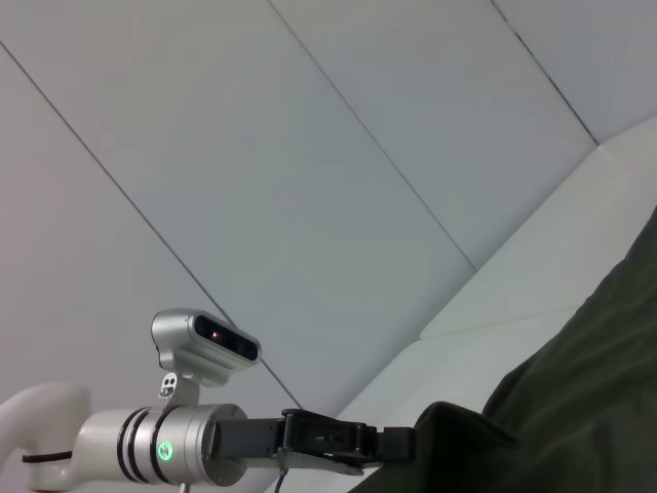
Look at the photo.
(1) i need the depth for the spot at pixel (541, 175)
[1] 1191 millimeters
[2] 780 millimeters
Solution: [1] 1191 millimeters
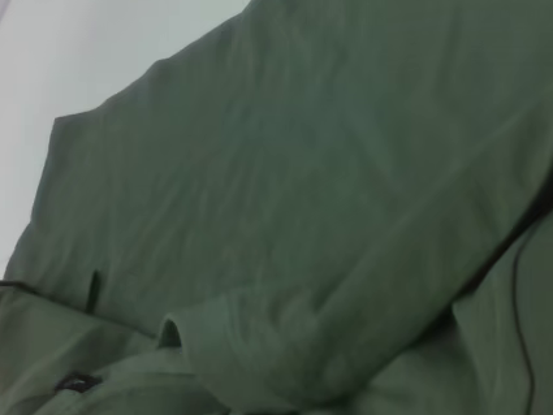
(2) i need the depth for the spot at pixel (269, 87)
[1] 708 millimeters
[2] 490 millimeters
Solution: [2] 490 millimeters
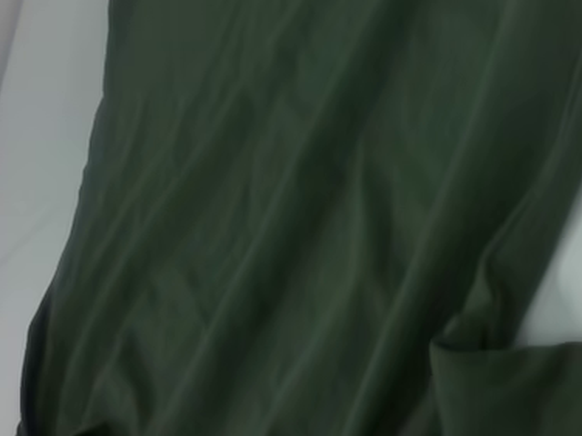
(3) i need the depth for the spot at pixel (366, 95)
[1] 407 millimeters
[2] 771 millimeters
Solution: [1] 407 millimeters
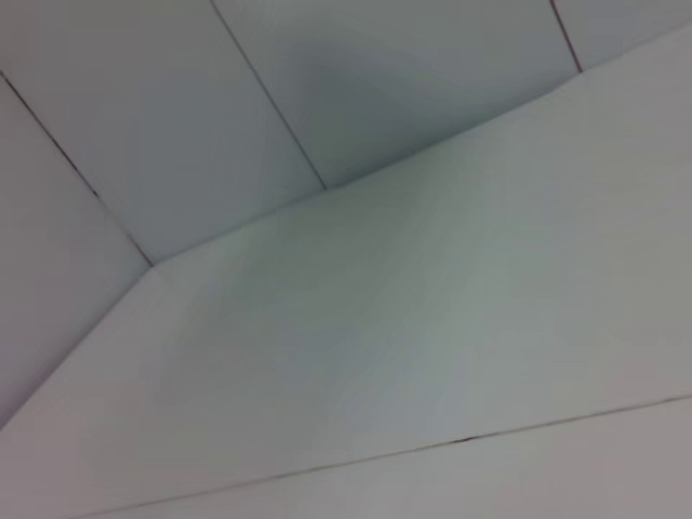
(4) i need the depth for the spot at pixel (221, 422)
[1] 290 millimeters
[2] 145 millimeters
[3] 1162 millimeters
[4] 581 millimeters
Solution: [4] 581 millimeters
